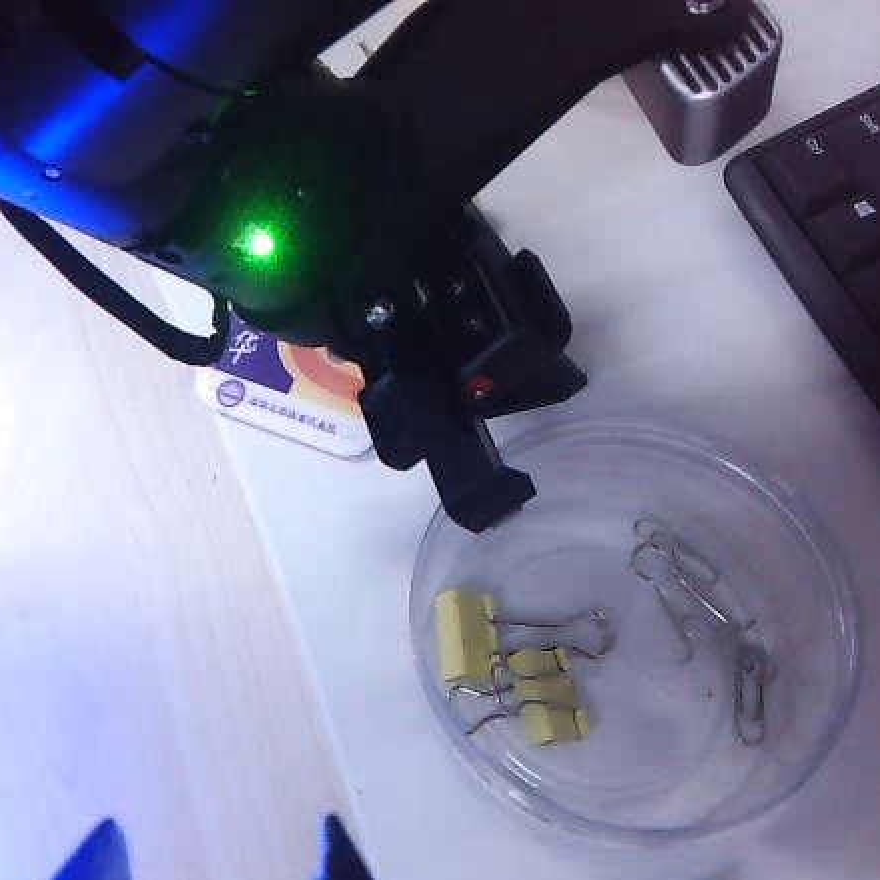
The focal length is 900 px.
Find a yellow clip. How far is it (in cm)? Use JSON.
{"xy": [463, 613], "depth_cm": 26.5}
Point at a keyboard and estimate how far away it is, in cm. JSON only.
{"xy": [841, 194], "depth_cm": 29.0}
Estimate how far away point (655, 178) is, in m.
0.328
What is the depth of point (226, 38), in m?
0.142
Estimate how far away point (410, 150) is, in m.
0.195
